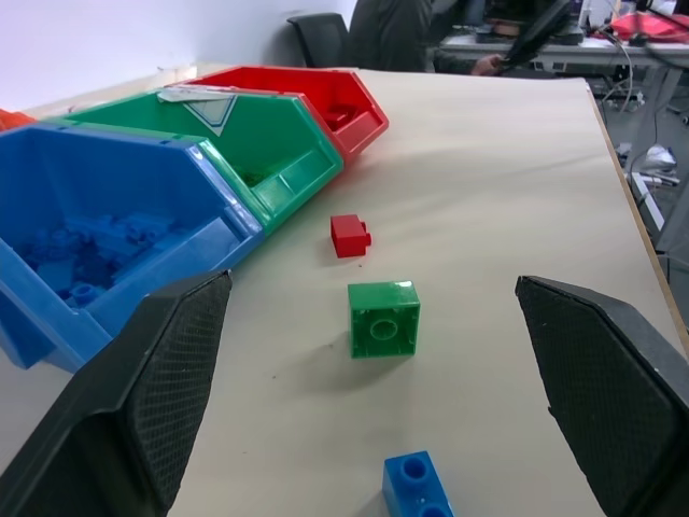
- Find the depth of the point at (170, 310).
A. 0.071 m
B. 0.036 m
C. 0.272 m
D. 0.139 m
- A. 0.071 m
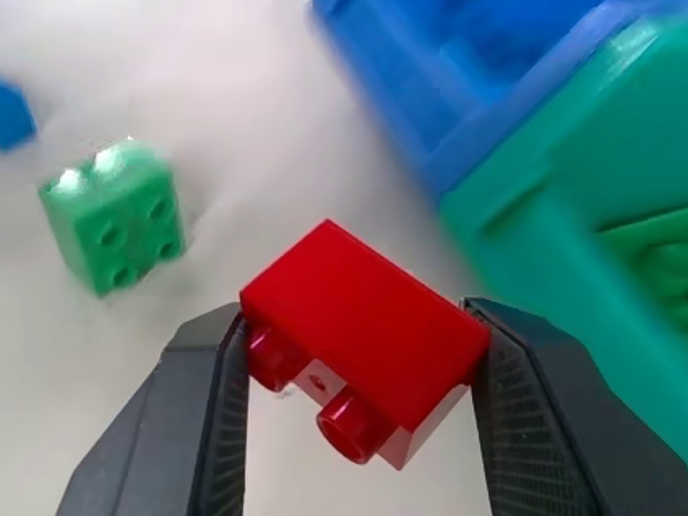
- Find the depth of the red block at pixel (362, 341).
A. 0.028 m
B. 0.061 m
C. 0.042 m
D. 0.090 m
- D. 0.090 m
